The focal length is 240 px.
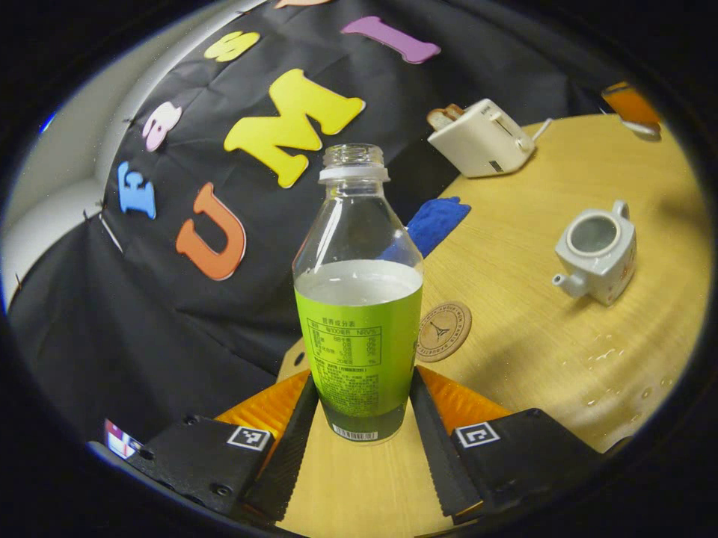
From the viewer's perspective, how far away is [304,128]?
48.5 cm

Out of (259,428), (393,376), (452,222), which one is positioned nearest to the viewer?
(259,428)

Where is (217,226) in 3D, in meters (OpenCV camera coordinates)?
(-0.423, -0.147, 0.606)

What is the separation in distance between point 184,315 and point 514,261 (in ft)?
3.187

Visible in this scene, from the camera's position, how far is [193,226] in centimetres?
61.2

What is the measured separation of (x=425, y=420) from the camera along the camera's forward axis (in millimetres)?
89

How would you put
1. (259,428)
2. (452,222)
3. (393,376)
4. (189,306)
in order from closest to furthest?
(259,428)
(393,376)
(452,222)
(189,306)

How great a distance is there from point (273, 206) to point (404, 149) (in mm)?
374

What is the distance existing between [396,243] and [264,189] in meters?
0.583

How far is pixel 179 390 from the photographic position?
21.33 inches

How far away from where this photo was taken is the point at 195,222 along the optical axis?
60.7 cm

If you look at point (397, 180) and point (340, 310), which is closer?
point (340, 310)

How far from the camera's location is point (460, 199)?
0.497 meters

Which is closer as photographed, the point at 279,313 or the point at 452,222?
the point at 452,222

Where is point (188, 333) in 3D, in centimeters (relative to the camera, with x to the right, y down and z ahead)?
(-62.0, 26.4, 66.7)

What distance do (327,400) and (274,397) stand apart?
3.0cm

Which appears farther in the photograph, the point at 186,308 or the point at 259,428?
the point at 186,308

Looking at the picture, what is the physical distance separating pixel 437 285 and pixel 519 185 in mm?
273

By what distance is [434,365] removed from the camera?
0.246 m

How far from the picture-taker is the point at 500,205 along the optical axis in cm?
35.9

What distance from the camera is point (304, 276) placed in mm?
96

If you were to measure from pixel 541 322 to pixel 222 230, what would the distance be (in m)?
0.750

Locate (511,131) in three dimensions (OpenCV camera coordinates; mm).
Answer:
(272, -283, 287)
